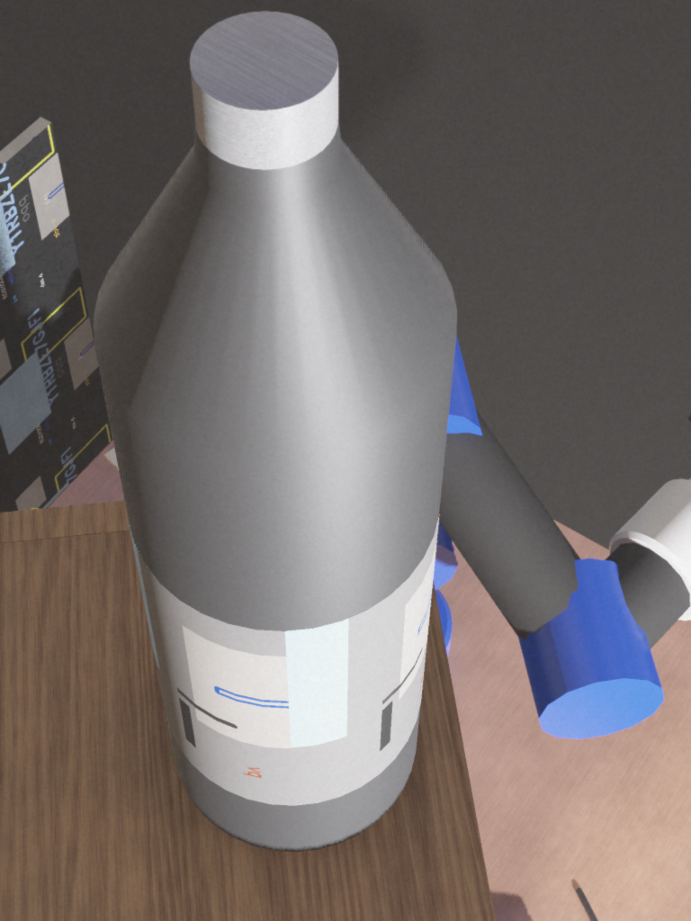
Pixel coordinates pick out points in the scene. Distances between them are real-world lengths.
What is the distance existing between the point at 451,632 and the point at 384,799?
72.3 cm

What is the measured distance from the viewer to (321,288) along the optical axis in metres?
0.343

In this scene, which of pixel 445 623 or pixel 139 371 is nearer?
pixel 139 371

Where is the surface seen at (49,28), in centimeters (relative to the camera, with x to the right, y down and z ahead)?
(-56.5, -82.4, 302.7)

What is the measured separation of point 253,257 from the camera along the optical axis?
13.28 inches

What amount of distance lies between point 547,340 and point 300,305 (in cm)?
227.5

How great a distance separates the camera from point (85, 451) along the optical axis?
1.769 m

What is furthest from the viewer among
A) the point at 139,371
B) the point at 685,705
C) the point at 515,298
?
the point at 515,298

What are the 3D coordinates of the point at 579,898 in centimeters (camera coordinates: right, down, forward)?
(17.2, 32.3, 116.9)

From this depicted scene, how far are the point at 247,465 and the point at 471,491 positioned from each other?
0.639 metres

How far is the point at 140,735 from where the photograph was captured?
22.59 inches

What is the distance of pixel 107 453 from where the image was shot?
1.398m

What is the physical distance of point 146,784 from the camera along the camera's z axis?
563mm

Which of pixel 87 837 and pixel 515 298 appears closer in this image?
pixel 87 837

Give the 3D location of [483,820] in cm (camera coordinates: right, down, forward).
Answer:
(10.5, 27.4, 120.6)

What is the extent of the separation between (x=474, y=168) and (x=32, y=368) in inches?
55.27

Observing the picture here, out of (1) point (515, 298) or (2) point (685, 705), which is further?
(1) point (515, 298)

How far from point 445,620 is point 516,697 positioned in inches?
3.30

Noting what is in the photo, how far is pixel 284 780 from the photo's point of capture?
19.69 inches

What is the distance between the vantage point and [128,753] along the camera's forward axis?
0.570 meters

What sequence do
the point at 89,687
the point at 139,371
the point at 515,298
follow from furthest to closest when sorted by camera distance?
the point at 515,298 > the point at 89,687 > the point at 139,371

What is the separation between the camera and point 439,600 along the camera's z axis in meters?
1.278

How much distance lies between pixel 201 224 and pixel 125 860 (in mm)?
283
